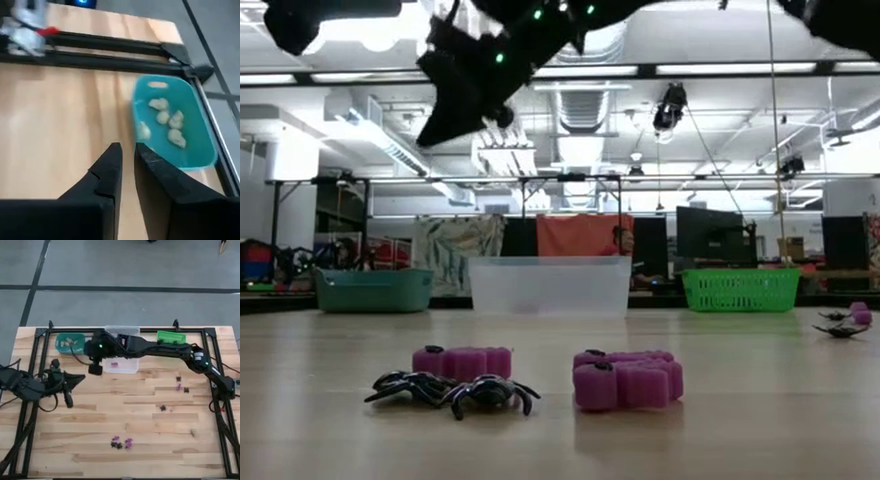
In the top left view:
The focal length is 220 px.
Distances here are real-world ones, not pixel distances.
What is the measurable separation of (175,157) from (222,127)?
1.413m

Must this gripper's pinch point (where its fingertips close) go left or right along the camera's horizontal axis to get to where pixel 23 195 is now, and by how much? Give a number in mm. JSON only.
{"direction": "left", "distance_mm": 124}

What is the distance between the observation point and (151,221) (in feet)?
0.261

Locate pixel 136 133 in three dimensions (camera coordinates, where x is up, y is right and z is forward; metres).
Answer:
(-0.019, 0.024, 0.328)

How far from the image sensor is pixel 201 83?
46.9 cm

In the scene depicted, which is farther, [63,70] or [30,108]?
[63,70]

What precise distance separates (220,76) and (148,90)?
1.780 metres

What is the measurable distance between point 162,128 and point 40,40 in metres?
0.255

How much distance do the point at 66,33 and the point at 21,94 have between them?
5.96 inches

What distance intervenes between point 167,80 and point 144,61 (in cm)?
8.6

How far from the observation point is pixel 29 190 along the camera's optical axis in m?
0.267

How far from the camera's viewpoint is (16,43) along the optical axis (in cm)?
33.8

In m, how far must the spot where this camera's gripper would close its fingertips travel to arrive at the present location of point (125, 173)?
0.215

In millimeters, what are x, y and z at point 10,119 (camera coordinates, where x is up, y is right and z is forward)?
(1, -158, 308)

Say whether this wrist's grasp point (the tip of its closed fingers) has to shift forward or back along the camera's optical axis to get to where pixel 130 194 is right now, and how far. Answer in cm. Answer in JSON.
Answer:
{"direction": "forward", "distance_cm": 19.3}

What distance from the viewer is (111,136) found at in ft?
1.119

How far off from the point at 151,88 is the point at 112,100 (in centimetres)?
6.9

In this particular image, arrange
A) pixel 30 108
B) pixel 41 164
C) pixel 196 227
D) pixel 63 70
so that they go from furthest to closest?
pixel 63 70 > pixel 30 108 > pixel 41 164 > pixel 196 227

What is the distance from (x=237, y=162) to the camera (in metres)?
1.473

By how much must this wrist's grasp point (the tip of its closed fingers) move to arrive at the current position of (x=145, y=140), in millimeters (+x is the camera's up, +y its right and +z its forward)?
(-13, 34, 228)

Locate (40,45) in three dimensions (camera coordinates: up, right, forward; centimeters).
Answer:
(12.7, -13.6, 36.3)

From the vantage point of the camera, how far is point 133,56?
44.2 centimetres

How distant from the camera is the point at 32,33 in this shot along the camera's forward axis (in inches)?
13.95

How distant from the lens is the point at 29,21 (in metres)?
0.349

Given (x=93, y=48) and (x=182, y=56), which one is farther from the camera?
(x=182, y=56)

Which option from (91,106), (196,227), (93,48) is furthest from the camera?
(93,48)

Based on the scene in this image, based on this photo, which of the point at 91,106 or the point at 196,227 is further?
the point at 91,106
